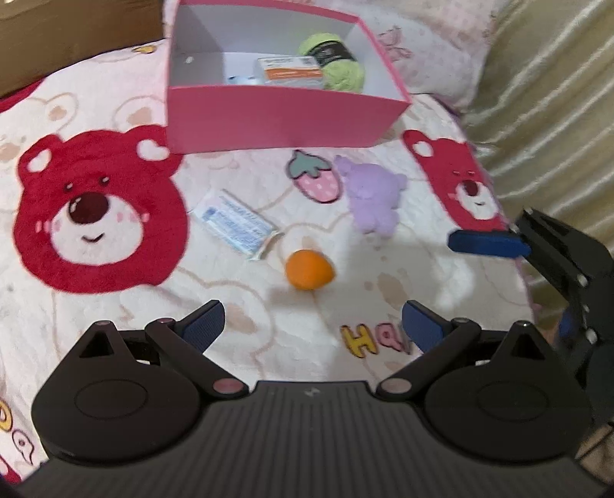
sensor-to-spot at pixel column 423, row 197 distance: 0.403 m
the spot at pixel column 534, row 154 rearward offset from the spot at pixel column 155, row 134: 0.278 m
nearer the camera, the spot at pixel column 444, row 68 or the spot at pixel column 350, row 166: the spot at pixel column 350, row 166
